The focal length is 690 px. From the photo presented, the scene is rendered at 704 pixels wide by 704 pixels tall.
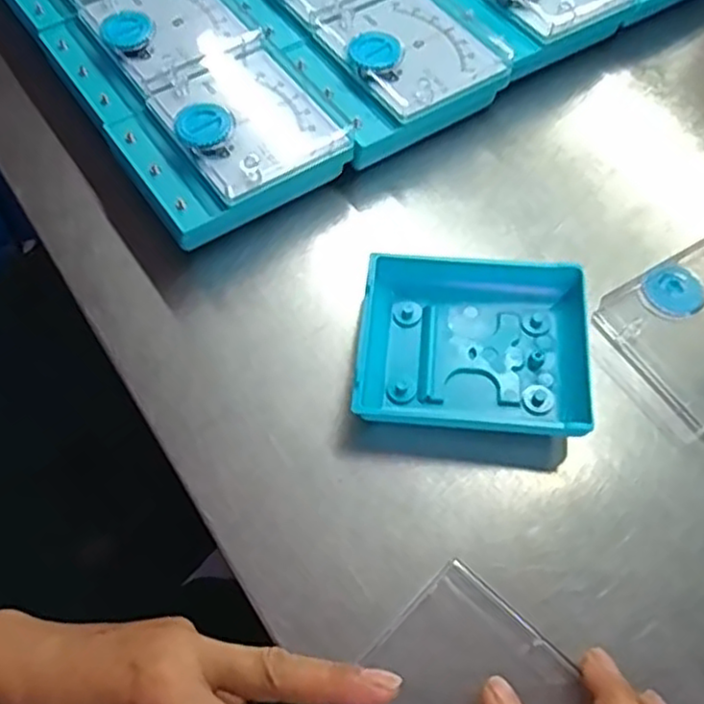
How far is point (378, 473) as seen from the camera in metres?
0.341

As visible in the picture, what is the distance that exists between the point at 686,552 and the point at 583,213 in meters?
0.200

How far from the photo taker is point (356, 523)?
1.074 ft

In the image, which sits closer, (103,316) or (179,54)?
(103,316)

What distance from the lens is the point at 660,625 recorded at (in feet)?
1.019

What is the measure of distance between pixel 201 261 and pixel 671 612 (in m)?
0.297

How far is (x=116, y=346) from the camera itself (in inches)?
14.65

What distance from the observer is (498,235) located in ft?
1.362

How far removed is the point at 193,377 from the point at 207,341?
0.077ft

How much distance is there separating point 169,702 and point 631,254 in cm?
33.6

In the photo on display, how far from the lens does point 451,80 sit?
420mm

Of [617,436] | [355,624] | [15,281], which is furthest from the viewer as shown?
[15,281]

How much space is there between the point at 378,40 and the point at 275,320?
7.32 inches

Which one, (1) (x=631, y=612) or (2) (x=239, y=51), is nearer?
(1) (x=631, y=612)

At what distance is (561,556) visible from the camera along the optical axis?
32.3cm

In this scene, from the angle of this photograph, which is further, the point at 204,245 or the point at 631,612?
the point at 204,245

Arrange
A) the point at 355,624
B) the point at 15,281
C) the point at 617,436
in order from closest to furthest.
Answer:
1. the point at 355,624
2. the point at 617,436
3. the point at 15,281

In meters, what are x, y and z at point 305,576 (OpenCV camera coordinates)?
(-0.021, 0.103, 0.314)

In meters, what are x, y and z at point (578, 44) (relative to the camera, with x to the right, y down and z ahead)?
(0.150, -0.204, 0.475)

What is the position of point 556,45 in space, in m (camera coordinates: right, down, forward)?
(0.130, -0.195, 0.455)

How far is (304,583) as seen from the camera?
0.313 metres

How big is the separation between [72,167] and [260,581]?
285 millimetres

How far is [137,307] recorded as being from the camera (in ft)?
1.258
